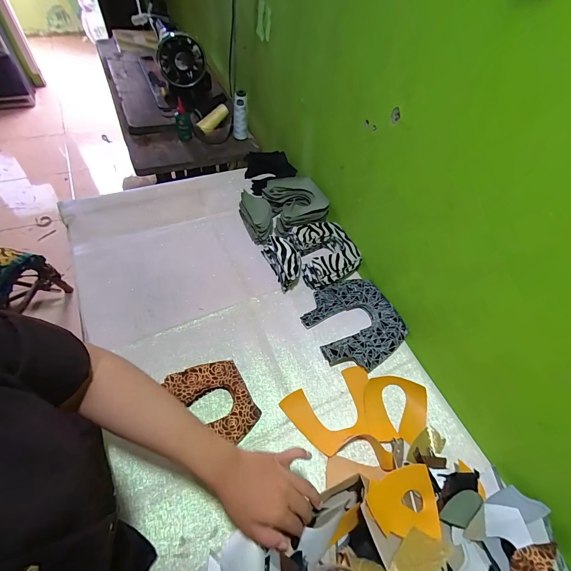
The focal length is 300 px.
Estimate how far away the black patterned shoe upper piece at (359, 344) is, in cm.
64.2
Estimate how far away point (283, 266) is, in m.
0.664
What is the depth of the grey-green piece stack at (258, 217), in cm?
75.7
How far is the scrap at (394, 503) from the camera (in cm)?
42.6
